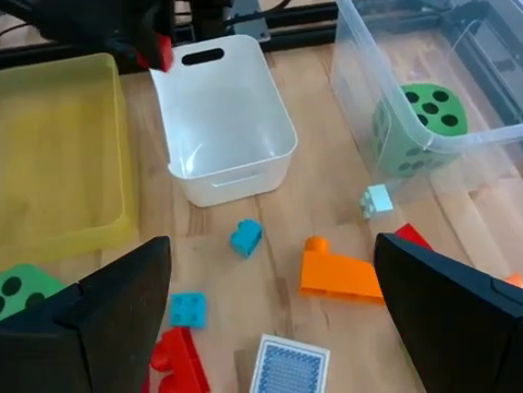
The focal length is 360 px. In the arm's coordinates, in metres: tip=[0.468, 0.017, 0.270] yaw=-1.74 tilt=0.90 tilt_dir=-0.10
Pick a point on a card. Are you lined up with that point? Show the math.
Card: pixel (290, 366)
Where the gripper would land, going straight down: (282, 355)
Gap right in the image ≈ 0.007 m
Gap up in the image ≈ -0.010 m
Image right, in the arm's axes = (cos(yaw), sin(yaw)) = (cos(-1.74), sin(-1.74)) = (-0.168, -0.986)
Image up, in the arm's axes = (-sin(yaw), cos(yaw)) = (0.986, -0.168)
Move = gap right × image right + gap up × image up = 0.007 × (-0.168, -0.986) + (-0.010) × (0.986, -0.168) = (-0.011, -0.005) m
Target = tip + move = (0.468, 0.017) + (-0.011, -0.005) = (0.457, 0.012) m
Distance to move = √((-0.011)² + (-0.005)²) = 0.012 m
Lined up (within 0.02 m)? 0.012 < 0.02, so yes
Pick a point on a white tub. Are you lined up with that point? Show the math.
White tub: pixel (229, 120)
Where the gripper would land, going straight down: (282, 355)
Gap right in the image ≈ -0.058 m
Gap up in the image ≈ 0.293 m
Image right, in the arm's axes = (cos(yaw), sin(yaw)) = (cos(-1.74), sin(-1.74)) = (-0.168, -0.986)
Image up, in the arm's axes = (-sin(yaw), cos(yaw)) = (0.986, -0.168)
Move = gap right × image right + gap up × image up = -0.058 × (-0.168, -0.986) + 0.293 × (0.986, -0.168) = (0.299, 0.008) m
Target = tip + move = (0.468, 0.017) + (0.299, 0.008) = (0.767, 0.025) m
Distance to move = √(0.299² + 0.008²) = 0.299 m
Lined up (within 0.02 m)? 0.299 ≥ 0.02, so no
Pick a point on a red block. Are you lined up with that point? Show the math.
Red block: pixel (166, 52)
Where the gripper would land, going straight down: (282, 355)
Gap right in the image ≈ -0.102 m
Gap up in the image ≈ 0.259 m
Image right, in the arm's axes = (cos(yaw), sin(yaw)) = (cos(-1.74), sin(-1.74)) = (-0.168, -0.986)
Image up, in the arm's axes = (-sin(yaw), cos(yaw)) = (0.986, -0.168)
Move = gap right × image right + gap up × image up = -0.102 × (-0.168, -0.986) + 0.259 × (0.986, -0.168) = (0.273, 0.057) m
Target = tip + move = (0.468, 0.017) + (0.273, 0.057) = (0.741, 0.074) m
Distance to move = √(0.273² + 0.057²) = 0.279 m
Lined up (within 0.02 m)? 0.279 ≥ 0.02, so no
